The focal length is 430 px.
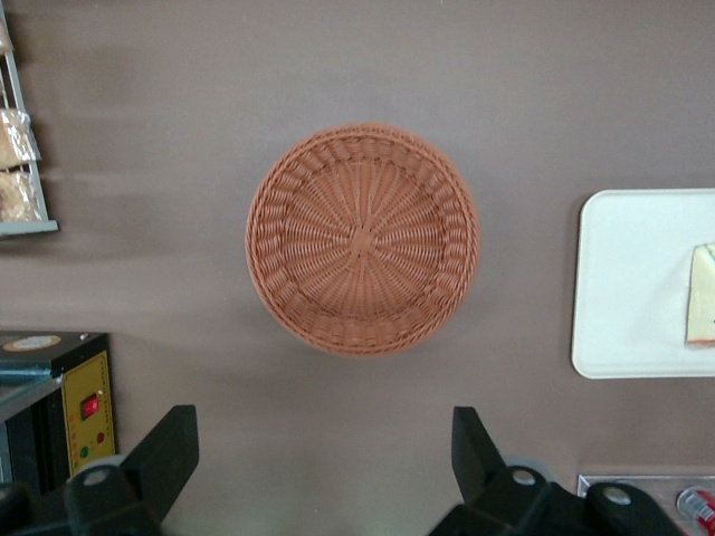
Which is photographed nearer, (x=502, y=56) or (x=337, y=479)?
(x=502, y=56)

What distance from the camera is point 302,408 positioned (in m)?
0.639

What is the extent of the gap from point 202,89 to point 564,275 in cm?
55.4

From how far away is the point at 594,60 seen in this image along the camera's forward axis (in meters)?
0.562

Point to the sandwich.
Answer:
[702,296]

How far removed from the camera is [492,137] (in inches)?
22.74

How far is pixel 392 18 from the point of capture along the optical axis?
1.823 ft

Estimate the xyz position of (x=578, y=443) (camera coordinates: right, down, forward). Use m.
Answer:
(0.326, 0.255, 0.645)

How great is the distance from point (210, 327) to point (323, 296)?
0.563 ft

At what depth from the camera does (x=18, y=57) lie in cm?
56.6

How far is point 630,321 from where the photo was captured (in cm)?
61.2

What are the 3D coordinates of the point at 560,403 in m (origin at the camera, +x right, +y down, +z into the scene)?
(0.294, 0.192, 0.636)

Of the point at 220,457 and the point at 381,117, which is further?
the point at 220,457

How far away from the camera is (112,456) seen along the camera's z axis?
2.044ft

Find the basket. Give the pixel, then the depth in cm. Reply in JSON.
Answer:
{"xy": [363, 239], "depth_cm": 58.6}

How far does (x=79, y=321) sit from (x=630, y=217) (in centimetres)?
78.8

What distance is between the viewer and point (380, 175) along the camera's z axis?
0.573 metres

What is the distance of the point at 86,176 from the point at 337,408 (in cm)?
47.8
